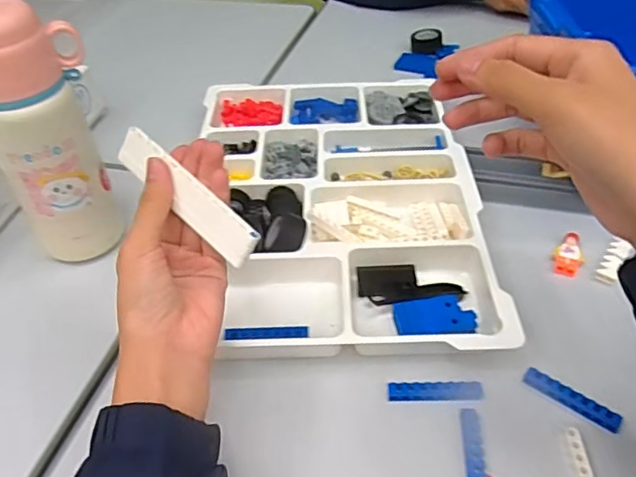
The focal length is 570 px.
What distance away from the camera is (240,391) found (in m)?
0.392

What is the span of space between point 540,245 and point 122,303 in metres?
0.344

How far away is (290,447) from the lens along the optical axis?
36.9cm

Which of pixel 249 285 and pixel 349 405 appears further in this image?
pixel 249 285

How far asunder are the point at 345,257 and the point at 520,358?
0.487 ft

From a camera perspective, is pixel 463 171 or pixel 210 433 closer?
pixel 210 433

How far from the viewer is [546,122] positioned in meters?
0.270

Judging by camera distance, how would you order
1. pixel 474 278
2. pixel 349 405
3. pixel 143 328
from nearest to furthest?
1. pixel 143 328
2. pixel 349 405
3. pixel 474 278

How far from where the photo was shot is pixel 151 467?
10.70 inches

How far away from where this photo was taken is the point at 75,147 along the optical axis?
441mm

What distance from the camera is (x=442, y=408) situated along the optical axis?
1.245 ft

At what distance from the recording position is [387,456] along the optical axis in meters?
0.364

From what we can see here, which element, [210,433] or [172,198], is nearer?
[210,433]

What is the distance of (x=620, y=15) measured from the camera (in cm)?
87.5

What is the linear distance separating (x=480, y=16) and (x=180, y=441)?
30.83 inches

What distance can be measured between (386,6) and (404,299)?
635 millimetres

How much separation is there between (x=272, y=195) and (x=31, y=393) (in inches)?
10.26

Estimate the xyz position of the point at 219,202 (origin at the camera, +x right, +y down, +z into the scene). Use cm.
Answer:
(-5.9, -2.1, 33.9)

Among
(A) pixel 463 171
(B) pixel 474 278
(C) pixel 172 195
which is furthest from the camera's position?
(A) pixel 463 171

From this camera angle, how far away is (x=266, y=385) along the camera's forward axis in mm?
398

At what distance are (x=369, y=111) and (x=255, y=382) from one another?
341 mm

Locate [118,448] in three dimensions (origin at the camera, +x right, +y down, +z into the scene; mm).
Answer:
(-99, 105, 282)

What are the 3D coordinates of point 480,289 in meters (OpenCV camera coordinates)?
(0.128, 0.040, 0.446)
